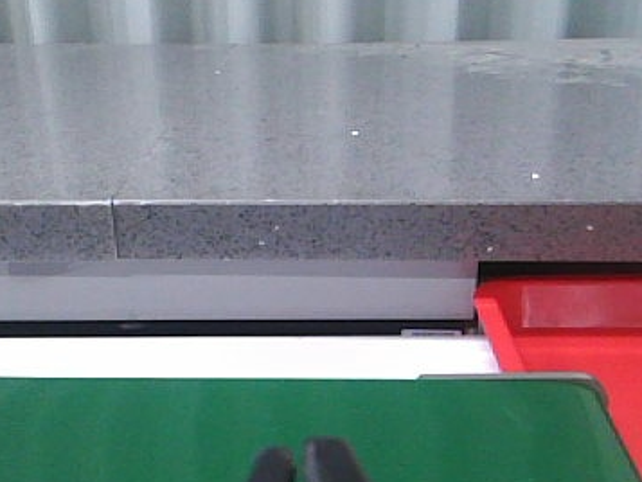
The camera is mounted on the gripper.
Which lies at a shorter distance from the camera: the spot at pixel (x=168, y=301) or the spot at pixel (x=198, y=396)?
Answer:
the spot at pixel (x=198, y=396)
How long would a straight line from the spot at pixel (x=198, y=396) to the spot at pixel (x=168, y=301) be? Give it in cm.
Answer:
approx. 20.7 centimetres
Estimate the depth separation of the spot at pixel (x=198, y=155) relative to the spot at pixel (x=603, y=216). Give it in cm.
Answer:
approx. 10.8 centimetres
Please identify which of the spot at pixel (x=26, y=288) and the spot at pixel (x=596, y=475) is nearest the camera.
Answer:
the spot at pixel (x=596, y=475)
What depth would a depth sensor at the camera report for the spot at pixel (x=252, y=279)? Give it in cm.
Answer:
approx. 55.7 centimetres
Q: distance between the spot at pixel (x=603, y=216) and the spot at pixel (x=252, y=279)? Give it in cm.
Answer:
approx. 21.5 centimetres
